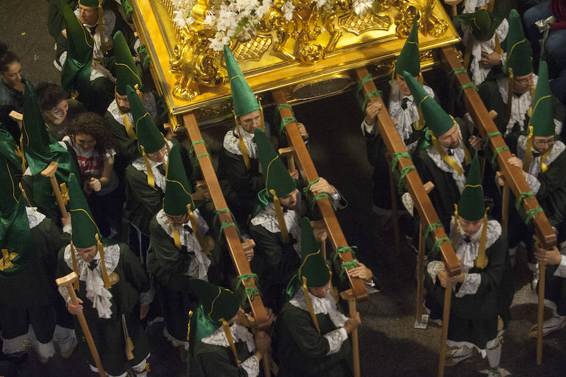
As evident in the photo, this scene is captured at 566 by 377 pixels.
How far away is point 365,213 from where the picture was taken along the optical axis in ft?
58.8

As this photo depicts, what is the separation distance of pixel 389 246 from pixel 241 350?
3831mm

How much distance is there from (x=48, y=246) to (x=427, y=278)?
291 centimetres

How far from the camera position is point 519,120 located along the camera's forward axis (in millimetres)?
16219

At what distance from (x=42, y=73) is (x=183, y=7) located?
4654 millimetres

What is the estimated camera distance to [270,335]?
14719 mm

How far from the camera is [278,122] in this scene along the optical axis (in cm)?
1606

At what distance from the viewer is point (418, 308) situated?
1602 cm

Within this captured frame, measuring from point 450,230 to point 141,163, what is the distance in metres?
2.59

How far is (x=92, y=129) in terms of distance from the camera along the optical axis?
1580 cm

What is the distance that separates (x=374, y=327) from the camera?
1637 centimetres

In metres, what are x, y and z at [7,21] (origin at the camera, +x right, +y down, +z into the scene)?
(-3.03, -1.84, 21.86)

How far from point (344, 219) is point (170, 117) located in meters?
2.29

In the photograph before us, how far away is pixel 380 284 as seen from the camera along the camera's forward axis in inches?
585

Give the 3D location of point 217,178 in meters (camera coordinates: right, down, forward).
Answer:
(-0.53, -0.08, 16.25)

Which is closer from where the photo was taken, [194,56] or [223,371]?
[223,371]

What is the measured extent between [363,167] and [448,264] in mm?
4557

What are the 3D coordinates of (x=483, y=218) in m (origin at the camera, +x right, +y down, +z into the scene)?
(1.42, 0.22, 14.09)

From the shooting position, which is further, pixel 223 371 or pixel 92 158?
pixel 92 158

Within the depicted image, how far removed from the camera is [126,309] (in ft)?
49.0
